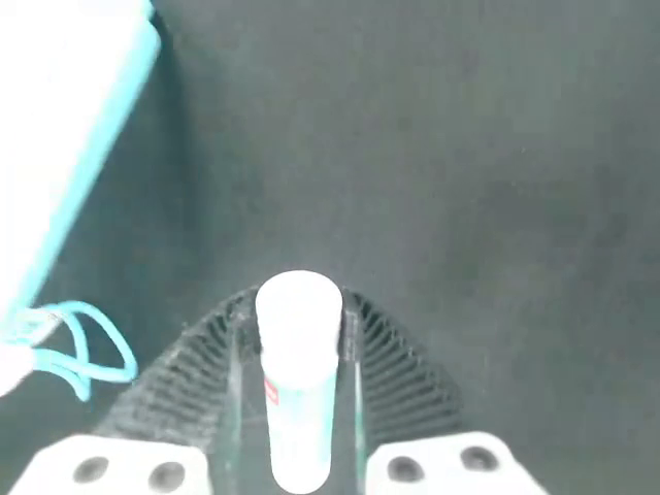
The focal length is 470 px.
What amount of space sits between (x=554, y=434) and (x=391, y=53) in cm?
24.8

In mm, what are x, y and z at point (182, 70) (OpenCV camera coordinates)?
(-80, -97, 264)

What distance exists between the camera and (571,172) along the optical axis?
0.273m

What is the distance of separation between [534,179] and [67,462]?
10.52 inches

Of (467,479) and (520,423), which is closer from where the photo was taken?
(467,479)

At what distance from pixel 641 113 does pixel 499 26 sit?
0.320ft

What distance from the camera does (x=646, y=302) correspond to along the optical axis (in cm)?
28.1

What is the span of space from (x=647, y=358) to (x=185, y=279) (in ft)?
0.927

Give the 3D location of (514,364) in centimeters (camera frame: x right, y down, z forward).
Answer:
(11.4, 7.3, 28.2)

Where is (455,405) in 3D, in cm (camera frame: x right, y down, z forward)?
(2.5, 3.1, 8.9)

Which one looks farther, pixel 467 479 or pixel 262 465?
pixel 262 465

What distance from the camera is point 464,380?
0.282 meters

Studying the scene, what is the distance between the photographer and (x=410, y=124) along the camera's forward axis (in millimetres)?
269

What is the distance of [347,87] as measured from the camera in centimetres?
26.6

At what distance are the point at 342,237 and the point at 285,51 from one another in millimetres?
111

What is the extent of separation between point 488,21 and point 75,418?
0.334m

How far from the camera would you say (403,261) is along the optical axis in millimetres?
275

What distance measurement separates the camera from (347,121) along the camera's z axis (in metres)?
0.268

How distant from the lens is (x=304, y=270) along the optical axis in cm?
27.5

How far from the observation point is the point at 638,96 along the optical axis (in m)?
0.269
